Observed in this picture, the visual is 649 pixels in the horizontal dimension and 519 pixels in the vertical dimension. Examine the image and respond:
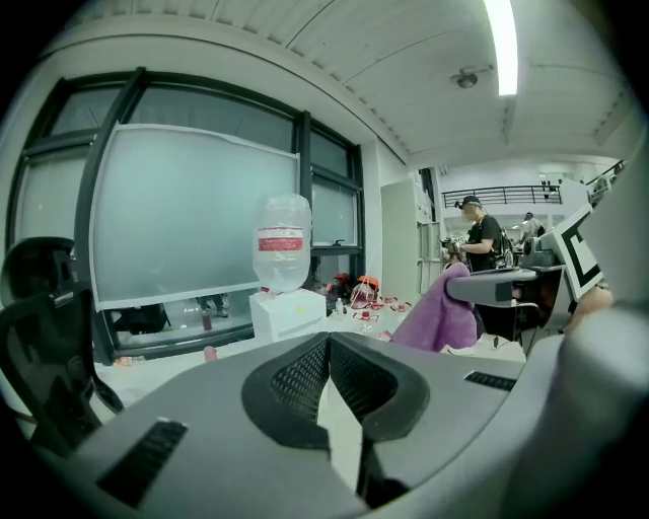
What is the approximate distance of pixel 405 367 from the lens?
0.183 feet

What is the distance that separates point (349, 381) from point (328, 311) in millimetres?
1523

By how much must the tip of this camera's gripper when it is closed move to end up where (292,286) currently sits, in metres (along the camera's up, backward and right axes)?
(-0.070, -0.554, -0.152)

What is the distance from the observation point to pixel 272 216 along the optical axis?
587 millimetres

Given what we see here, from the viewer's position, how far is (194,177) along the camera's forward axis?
0.783 metres

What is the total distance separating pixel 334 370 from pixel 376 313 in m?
1.335

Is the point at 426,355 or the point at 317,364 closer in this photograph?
the point at 426,355

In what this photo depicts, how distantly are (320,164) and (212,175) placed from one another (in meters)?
1.155

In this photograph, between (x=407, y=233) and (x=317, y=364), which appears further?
(x=407, y=233)

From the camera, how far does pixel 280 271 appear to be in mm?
614

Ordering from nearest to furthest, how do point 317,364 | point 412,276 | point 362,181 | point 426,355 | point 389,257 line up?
point 426,355 < point 317,364 < point 412,276 < point 389,257 < point 362,181

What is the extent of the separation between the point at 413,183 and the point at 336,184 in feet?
2.824

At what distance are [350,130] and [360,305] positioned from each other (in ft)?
6.996

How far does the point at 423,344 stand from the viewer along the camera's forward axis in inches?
6.20

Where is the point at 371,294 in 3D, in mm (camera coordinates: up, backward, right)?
(-408, -1671, 529)

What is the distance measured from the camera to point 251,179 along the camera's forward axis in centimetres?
107.0

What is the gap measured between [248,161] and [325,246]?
40.60 inches

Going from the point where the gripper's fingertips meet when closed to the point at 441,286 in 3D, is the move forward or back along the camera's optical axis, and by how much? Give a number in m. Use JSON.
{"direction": "forward", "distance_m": 0.050}

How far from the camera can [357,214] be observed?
1.894 m

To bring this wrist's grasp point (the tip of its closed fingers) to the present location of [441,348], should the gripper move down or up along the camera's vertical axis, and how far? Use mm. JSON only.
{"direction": "down", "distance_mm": 58}

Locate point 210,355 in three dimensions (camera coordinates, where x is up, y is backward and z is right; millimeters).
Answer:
(-551, -664, -651)

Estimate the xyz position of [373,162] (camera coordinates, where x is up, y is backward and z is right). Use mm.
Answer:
(1248, -1749, 631)

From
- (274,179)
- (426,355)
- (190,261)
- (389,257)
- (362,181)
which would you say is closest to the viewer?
(426,355)

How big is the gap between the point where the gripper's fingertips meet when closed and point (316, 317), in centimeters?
63.3

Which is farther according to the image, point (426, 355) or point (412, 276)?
point (412, 276)

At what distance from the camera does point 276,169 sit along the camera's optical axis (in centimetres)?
119.8

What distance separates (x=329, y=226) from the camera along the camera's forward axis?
64.37 inches
